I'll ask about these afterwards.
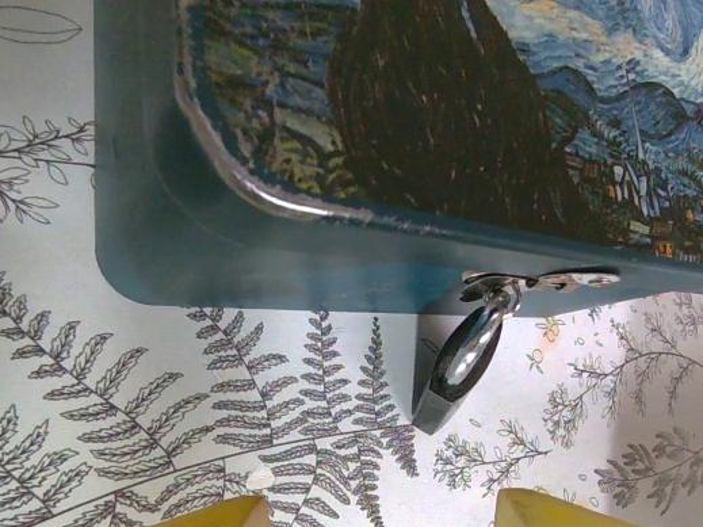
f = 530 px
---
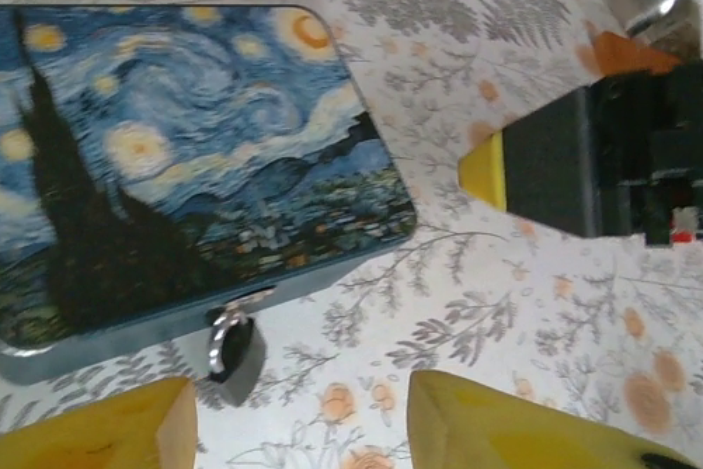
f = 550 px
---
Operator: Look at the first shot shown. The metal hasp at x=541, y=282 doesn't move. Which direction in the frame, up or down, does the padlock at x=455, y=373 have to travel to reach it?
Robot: up
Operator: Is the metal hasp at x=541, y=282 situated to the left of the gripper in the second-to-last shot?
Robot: No
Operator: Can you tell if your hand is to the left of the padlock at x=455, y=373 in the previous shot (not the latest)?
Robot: Yes
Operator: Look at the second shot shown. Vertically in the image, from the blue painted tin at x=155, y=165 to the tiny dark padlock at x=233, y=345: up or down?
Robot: down
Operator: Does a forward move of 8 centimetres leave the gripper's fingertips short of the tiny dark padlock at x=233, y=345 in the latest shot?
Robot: Yes
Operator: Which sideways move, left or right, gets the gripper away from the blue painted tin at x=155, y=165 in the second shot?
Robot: right
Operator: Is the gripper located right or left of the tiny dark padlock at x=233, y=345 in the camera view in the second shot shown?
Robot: right
